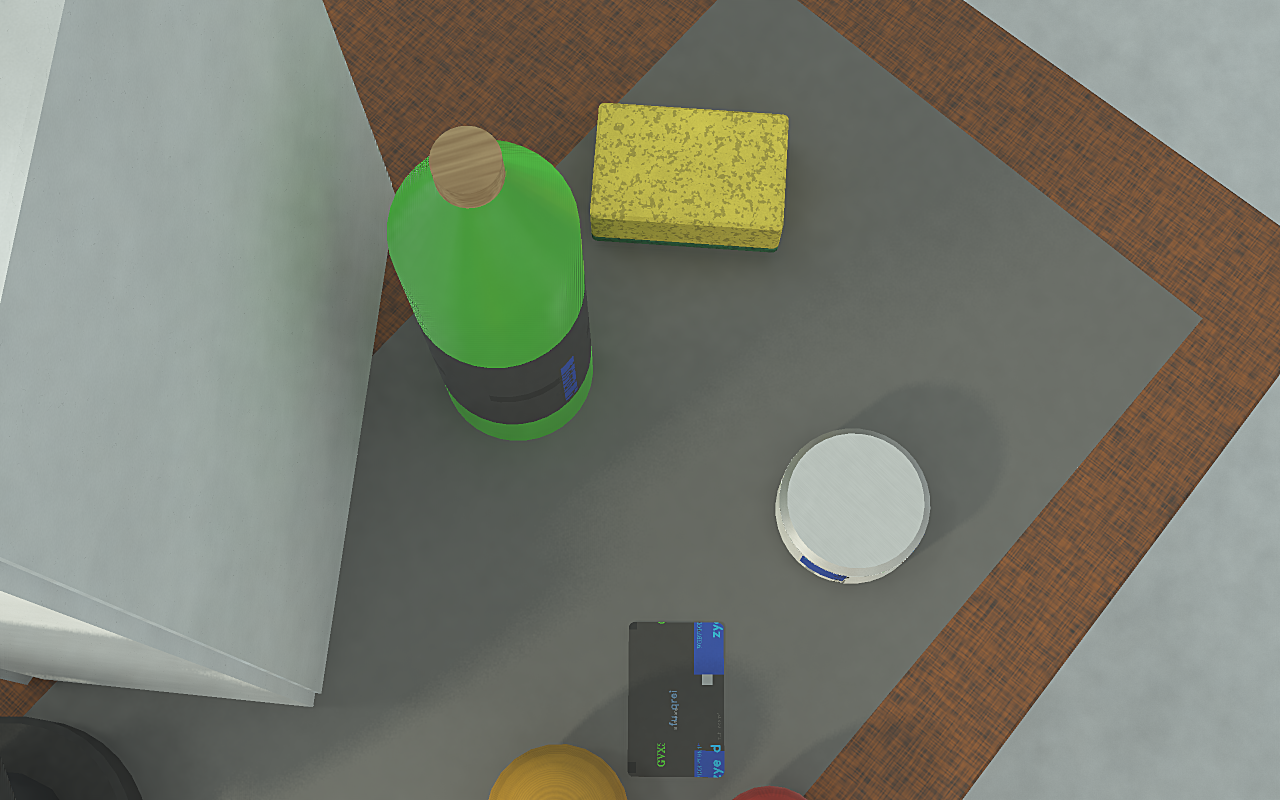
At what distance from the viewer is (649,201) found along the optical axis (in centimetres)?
94.3

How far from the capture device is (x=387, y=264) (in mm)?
976

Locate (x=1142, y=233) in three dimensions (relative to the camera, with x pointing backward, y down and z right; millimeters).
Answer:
(-983, -102, 306)

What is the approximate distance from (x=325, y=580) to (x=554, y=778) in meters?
0.171

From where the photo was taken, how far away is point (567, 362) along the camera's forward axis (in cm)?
84.5

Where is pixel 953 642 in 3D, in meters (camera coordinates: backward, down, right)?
(-0.919, 0.138, 0.179)

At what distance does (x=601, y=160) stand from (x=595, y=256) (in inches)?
2.40

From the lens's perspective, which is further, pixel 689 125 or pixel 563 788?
pixel 689 125

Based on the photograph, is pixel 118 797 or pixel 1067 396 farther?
pixel 1067 396

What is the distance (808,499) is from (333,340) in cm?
27.6

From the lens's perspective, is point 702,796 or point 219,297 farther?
point 702,796

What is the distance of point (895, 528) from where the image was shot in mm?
899

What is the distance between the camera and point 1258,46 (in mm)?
1710

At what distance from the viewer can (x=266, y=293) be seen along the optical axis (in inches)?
27.83

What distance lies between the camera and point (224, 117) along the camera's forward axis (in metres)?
0.620

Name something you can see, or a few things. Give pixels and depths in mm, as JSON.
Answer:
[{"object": "bottle", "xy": [496, 281], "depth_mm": 707}, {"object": "sponge", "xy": [689, 177], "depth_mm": 947}]

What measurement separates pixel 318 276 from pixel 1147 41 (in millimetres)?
1191

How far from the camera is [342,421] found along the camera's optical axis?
0.894 m
